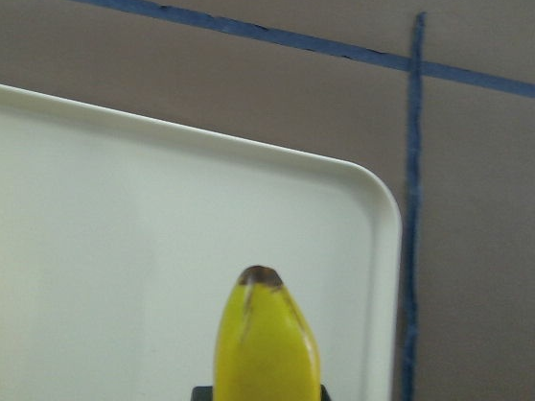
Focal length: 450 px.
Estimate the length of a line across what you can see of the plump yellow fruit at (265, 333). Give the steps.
True size ≈ 2.9 cm
Edge pixels: (219, 333), (312, 333)
Size in pixels = 312 − 219 = 93 px
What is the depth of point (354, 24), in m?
0.270
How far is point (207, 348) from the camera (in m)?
0.223
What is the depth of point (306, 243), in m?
0.239
